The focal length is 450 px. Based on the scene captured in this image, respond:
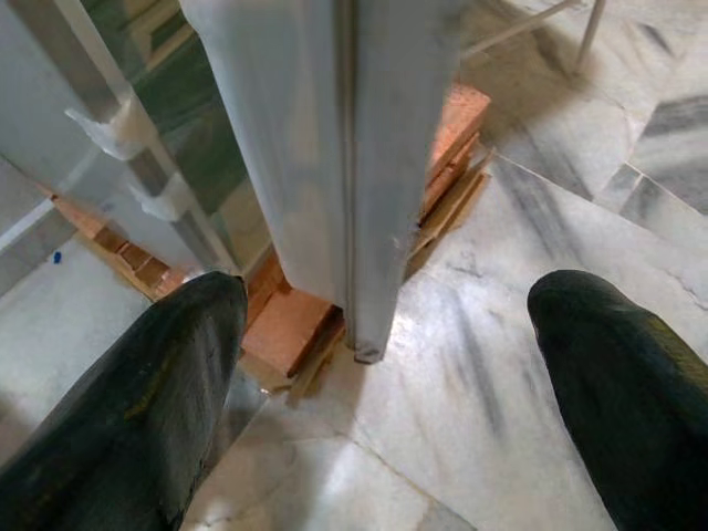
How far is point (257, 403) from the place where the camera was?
715mm

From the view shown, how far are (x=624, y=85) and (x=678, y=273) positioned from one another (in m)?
0.463

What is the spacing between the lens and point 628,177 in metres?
0.920

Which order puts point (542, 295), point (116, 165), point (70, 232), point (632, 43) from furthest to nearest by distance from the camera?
point (632, 43), point (70, 232), point (116, 165), point (542, 295)

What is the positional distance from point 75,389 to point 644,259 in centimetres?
97.8

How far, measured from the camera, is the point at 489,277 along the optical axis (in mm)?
821

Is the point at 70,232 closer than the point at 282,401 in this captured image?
No

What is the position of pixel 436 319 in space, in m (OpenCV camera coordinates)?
(0.140, 0.103, 0.785)

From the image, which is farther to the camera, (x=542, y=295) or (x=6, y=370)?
(x=6, y=370)

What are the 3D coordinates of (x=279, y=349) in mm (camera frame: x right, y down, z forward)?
(-118, 135, 681)

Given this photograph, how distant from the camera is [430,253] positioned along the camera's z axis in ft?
2.742

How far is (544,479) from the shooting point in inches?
27.21

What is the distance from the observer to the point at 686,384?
6.0cm

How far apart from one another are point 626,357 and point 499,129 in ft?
3.191

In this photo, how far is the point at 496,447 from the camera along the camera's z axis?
0.707 m

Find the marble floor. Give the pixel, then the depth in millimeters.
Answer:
(531, 221), 871 millimeters

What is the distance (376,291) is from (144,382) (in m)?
0.330

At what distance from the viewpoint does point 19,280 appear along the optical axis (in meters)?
0.787
